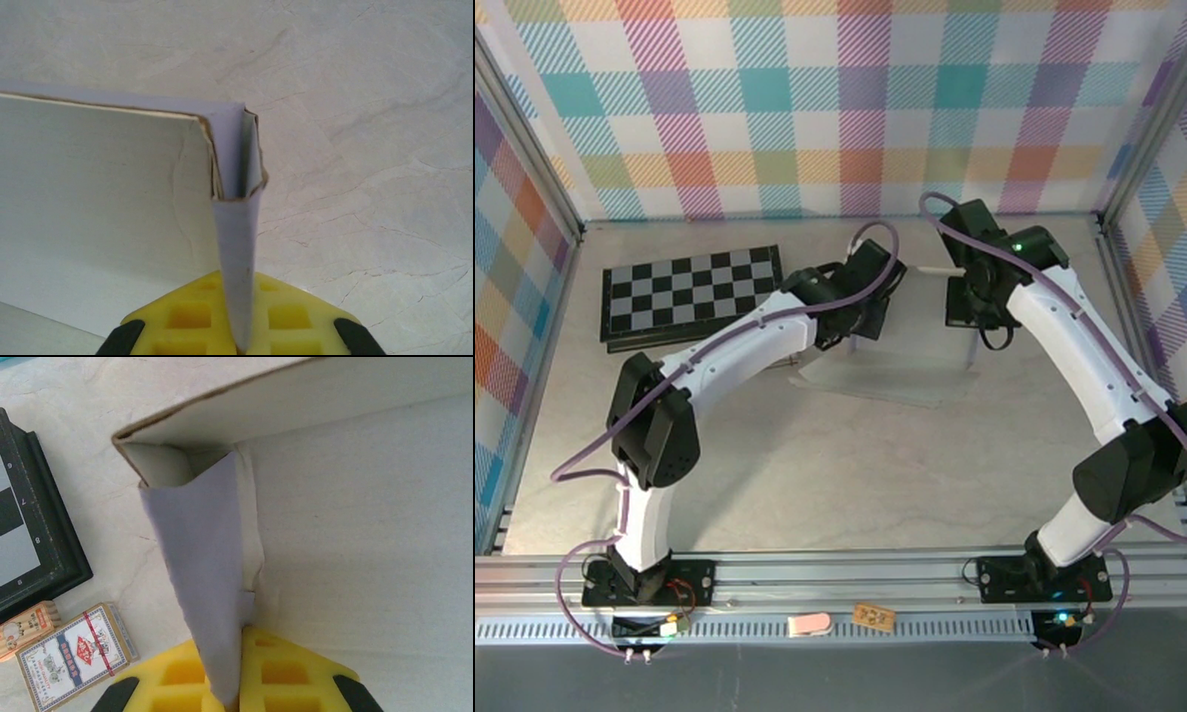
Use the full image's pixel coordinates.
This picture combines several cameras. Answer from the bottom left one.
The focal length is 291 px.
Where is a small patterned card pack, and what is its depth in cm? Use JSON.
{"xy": [74, 653], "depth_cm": 24.2}
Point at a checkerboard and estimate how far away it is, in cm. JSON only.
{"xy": [44, 549], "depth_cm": 24.1}
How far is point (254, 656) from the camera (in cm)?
7.2
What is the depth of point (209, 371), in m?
0.31
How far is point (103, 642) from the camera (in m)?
0.24
